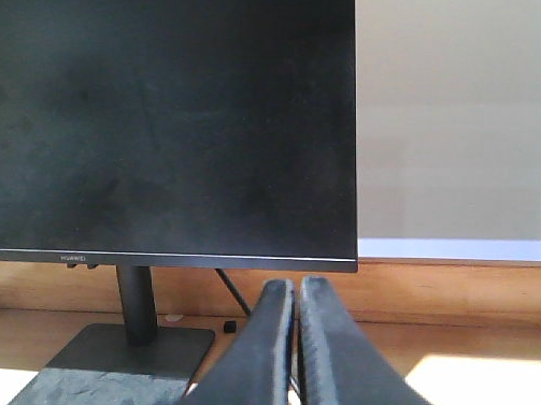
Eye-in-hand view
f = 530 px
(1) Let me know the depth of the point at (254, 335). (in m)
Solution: 0.091 m
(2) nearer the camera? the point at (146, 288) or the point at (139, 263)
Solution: the point at (139, 263)
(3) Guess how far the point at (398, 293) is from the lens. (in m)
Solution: 0.660 m
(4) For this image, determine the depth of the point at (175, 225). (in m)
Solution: 0.493 m
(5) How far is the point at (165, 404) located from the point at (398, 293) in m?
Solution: 0.300 m
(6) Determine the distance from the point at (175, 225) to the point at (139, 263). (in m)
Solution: 0.056 m
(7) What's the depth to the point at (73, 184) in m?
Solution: 0.503 m
